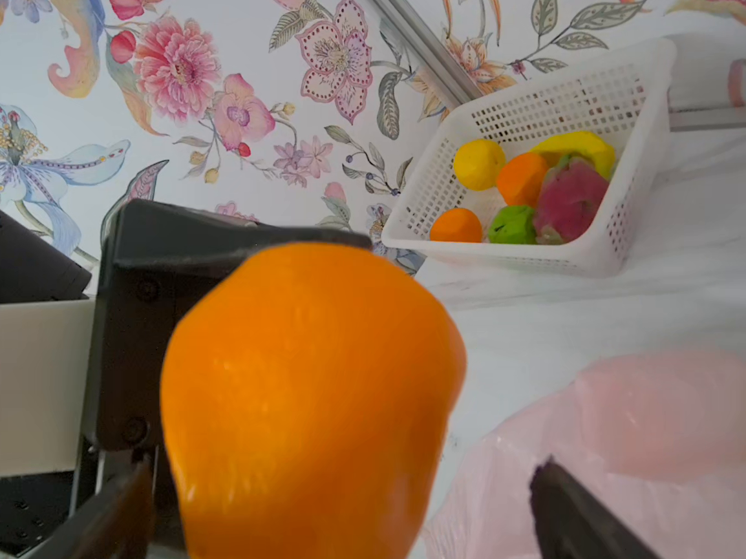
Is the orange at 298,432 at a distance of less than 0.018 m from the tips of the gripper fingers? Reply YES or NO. NO
